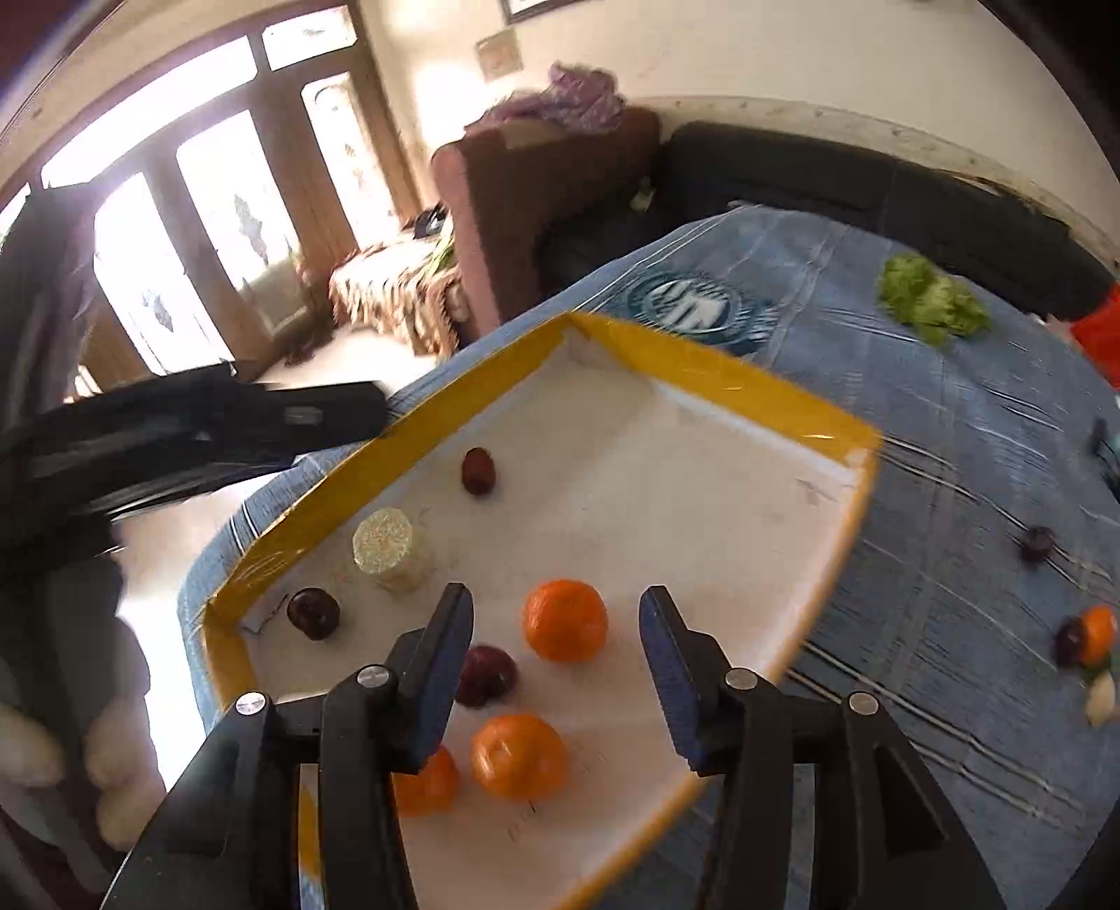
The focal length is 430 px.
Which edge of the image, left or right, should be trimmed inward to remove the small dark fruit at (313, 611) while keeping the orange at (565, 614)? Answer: left
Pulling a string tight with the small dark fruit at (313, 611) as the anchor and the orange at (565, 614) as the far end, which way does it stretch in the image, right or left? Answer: right
